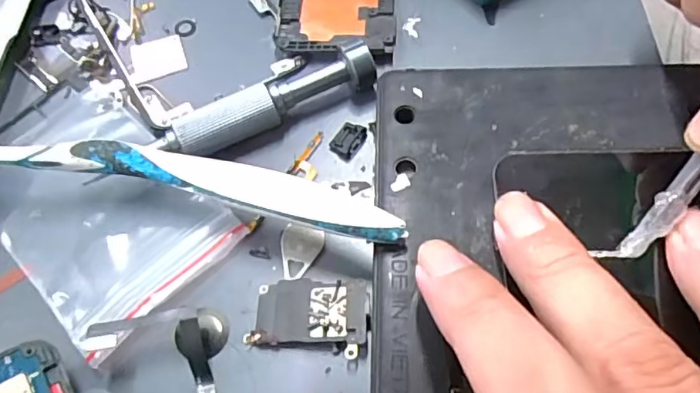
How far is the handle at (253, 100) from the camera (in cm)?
18.8
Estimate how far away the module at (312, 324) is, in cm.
15.9
